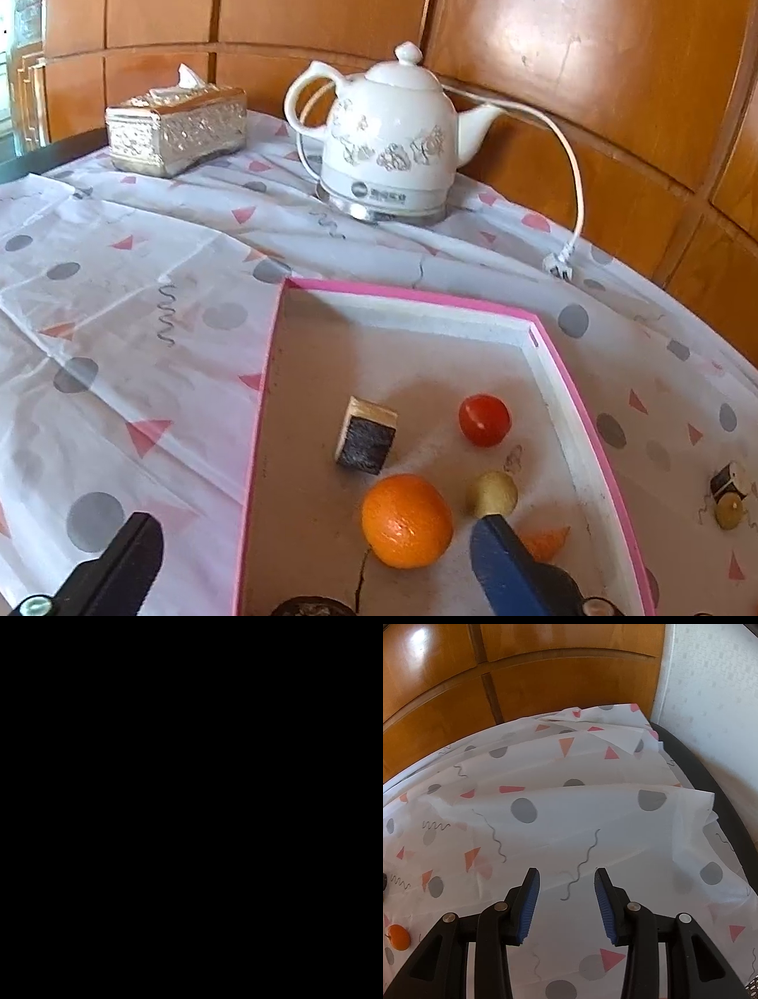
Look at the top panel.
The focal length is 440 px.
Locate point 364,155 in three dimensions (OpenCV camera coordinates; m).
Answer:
(-0.011, -0.158, 0.429)

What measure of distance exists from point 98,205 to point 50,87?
99.4 centimetres

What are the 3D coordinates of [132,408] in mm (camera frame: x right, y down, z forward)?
(-135, 51, 206)

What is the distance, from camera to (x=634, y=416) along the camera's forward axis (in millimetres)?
305

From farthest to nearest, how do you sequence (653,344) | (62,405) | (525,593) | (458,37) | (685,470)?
(458,37) → (653,344) → (685,470) → (62,405) → (525,593)

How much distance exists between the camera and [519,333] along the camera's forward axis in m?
0.318

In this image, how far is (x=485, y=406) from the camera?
23.3cm

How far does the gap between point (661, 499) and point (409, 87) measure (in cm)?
42.8

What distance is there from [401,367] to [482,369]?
6.1 centimetres

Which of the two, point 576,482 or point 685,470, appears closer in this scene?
point 576,482

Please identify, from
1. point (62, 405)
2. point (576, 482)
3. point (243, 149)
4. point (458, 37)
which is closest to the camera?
point (62, 405)

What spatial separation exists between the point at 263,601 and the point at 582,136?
0.559 metres

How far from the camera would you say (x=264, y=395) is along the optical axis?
20.3 cm

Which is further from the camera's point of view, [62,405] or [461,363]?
[461,363]

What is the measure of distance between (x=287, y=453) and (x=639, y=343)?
346mm

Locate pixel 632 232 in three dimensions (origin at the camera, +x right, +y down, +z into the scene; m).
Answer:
(0.323, -0.111, 0.482)

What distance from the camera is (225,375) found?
0.799 ft

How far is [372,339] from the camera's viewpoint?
291 mm

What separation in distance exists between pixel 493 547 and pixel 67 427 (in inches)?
8.59

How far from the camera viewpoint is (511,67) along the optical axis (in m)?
0.468

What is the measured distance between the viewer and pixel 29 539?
0.139m

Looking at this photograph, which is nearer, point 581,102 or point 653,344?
point 653,344

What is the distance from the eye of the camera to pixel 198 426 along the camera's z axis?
208mm
